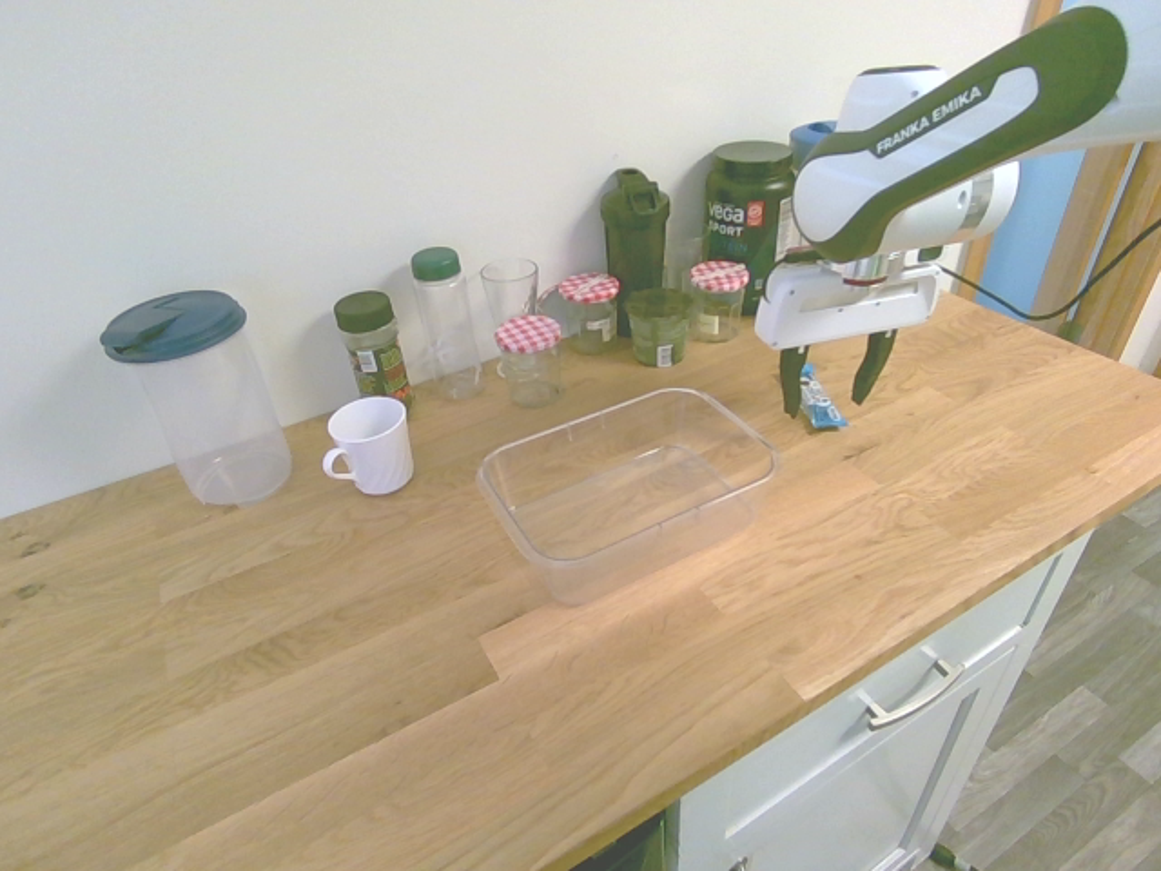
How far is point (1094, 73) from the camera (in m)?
0.374
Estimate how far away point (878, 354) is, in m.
0.780
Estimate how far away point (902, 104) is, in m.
0.591
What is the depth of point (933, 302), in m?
0.748
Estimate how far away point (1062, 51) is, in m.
0.383
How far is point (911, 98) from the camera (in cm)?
58.5
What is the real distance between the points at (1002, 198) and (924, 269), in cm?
15.8
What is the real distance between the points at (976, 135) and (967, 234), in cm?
16.2
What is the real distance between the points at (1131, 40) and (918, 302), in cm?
39.0
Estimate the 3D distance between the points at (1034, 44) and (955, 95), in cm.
5.0
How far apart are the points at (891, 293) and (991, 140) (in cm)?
31.6
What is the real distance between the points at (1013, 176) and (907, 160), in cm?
13.6
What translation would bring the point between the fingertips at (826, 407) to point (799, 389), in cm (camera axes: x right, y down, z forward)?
-4.4, -1.8, -4.2
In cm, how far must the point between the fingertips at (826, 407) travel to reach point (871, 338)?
9.1
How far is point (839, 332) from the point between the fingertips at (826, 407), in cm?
10.9
